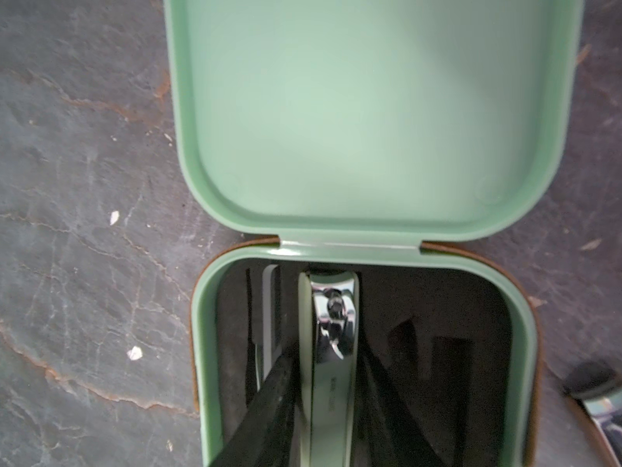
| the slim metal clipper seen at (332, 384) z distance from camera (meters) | 0.085 |
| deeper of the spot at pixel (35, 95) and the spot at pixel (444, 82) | spot at pixel (35, 95) |
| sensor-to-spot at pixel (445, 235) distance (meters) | 0.076 |
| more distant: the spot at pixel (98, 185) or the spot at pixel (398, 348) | spot at pixel (98, 185) |
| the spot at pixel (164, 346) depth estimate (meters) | 0.126 |
